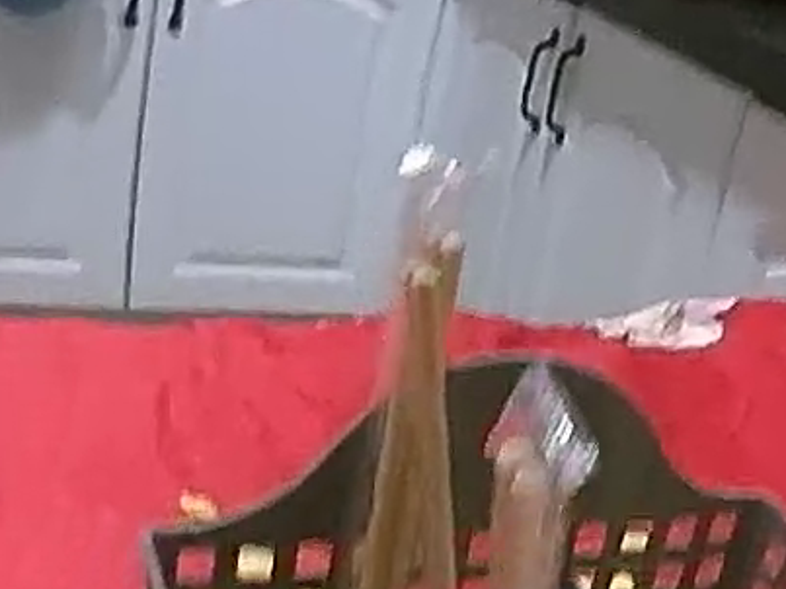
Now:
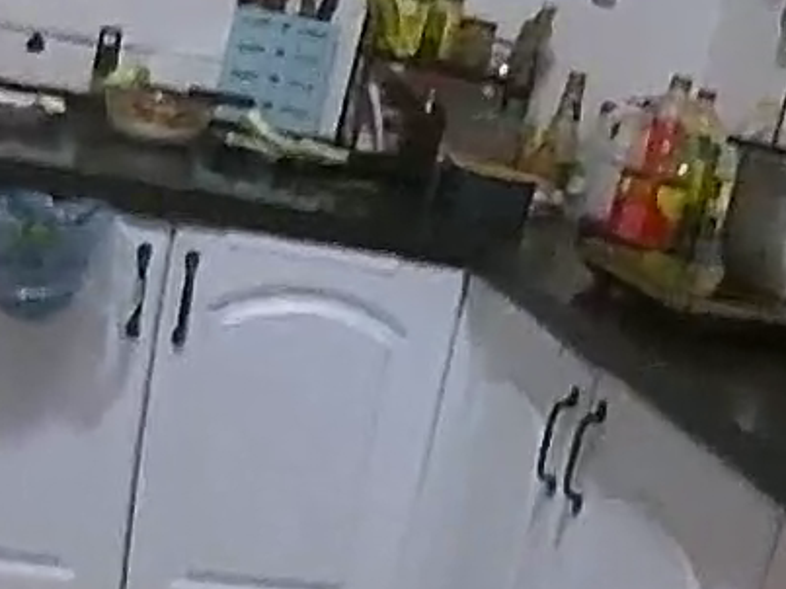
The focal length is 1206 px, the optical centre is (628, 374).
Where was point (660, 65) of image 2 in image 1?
out of view
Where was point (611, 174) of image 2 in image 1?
out of view
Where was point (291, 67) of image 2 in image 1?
out of view
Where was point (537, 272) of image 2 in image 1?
out of view
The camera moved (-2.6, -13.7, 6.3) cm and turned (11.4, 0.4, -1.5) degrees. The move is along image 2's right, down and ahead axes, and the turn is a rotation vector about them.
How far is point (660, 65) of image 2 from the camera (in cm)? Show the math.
Same point in image 1: out of view, so can't triangulate
Depth ~ 222.4 cm
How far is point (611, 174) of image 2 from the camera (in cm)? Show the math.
Same point in image 1: out of view, so can't triangulate
Depth ~ 202.5 cm
